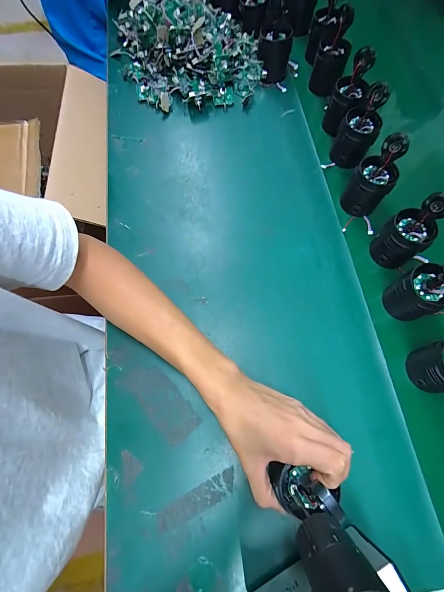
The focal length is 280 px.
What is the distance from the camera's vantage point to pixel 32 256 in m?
0.241

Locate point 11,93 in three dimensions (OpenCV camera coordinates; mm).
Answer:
(-436, -421, 576)

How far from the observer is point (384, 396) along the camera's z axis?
13.06 inches

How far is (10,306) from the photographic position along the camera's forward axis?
25.3 centimetres

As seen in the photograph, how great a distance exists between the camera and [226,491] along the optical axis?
0.996 ft

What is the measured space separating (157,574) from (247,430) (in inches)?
6.80

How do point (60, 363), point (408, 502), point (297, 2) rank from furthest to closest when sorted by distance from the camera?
1. point (297, 2)
2. point (60, 363)
3. point (408, 502)

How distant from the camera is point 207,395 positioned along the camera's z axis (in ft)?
0.984

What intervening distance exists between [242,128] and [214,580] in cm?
62.6

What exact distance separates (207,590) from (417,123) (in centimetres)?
125.5

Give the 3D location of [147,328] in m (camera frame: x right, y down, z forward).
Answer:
(-0.081, 0.035, 0.303)

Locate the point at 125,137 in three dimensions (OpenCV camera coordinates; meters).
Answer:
(-0.164, -0.271, 0.475)

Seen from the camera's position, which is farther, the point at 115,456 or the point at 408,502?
the point at 115,456

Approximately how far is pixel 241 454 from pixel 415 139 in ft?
3.755

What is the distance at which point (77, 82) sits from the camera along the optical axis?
0.536m

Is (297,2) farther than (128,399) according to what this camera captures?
Yes

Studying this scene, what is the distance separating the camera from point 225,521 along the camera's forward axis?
29.7 cm

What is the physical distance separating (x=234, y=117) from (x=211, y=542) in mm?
624

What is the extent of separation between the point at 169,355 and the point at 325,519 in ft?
0.637

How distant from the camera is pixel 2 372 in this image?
26.2 centimetres

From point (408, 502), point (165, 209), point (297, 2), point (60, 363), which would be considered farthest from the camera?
point (297, 2)

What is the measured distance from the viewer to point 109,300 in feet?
1.033

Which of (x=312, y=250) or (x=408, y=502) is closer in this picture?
(x=408, y=502)
